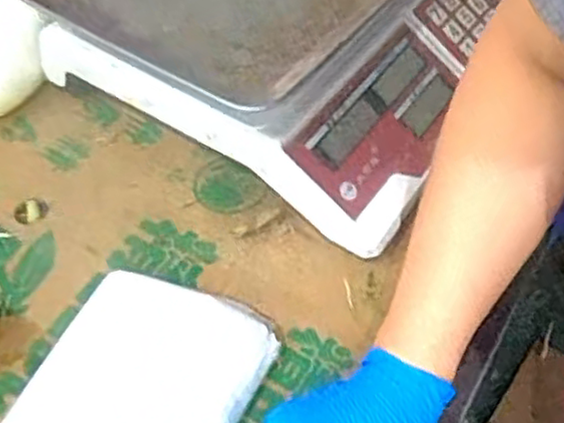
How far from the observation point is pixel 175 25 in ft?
1.662

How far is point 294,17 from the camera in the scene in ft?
1.663

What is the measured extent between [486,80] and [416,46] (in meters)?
0.158

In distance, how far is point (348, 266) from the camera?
0.496 meters

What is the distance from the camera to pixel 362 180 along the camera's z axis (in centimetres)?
49.2

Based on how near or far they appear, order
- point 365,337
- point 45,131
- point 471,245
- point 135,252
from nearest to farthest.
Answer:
point 471,245
point 365,337
point 135,252
point 45,131

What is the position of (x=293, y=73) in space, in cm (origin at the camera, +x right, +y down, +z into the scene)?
(0.9, -9.2, 47.1)

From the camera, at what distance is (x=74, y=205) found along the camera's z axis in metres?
0.550

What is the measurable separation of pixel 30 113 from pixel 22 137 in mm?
21

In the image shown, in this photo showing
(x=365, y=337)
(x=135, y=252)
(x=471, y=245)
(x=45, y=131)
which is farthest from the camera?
(x=45, y=131)

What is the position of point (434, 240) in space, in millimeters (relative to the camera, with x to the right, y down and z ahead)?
(91, 17, 412)

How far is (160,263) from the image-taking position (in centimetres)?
51.2

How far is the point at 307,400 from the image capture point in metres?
0.400

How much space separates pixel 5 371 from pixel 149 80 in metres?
0.208

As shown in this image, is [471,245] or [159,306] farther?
[159,306]

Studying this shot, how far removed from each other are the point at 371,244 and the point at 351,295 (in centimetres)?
3.8

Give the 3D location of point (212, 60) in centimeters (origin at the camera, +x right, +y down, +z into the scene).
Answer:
(-4.5, -10.3, 48.5)

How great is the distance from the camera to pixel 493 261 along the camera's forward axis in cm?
40.0

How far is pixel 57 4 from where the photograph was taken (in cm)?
51.2

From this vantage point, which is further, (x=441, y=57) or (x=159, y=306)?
(x=441, y=57)

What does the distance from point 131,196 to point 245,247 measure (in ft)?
0.324

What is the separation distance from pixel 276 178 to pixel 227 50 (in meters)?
0.095

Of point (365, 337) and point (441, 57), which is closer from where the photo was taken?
point (365, 337)
